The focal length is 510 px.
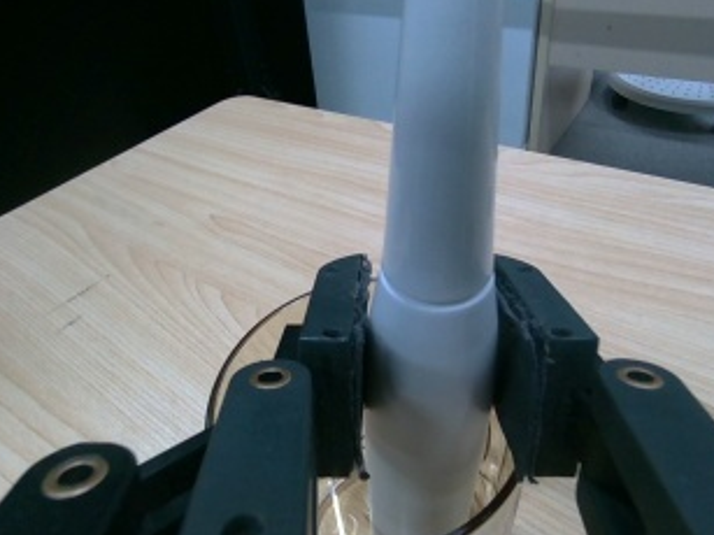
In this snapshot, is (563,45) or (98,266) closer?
(98,266)

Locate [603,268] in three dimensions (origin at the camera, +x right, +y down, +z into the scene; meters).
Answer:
(0.141, 0.001, 0.282)

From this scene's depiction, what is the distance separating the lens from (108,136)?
127.2 cm

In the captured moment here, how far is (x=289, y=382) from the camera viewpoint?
69mm

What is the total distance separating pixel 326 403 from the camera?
77 mm

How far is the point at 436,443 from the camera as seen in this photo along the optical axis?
9.0 centimetres

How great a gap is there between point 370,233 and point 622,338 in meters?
0.163

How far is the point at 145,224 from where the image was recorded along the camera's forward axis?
0.377m

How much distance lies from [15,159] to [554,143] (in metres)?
1.406

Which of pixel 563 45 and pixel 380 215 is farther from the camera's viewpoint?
pixel 563 45

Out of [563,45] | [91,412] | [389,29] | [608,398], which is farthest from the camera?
[389,29]

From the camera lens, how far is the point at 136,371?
0.883 ft

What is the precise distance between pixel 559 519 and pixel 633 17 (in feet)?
3.967

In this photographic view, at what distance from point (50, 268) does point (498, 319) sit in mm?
349

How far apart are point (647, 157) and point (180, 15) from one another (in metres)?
1.335

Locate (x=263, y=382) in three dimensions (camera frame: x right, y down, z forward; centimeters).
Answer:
(-1.3, 1.6, 7.0)

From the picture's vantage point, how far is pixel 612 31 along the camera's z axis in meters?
1.104

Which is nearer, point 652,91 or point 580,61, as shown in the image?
point 580,61

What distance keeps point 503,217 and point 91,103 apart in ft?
3.916

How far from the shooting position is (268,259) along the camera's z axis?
1.078ft

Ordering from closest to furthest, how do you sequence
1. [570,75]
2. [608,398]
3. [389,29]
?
[608,398] → [389,29] → [570,75]

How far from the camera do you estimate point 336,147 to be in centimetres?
43.6

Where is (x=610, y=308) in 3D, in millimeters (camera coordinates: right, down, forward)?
(134, 22, 260)
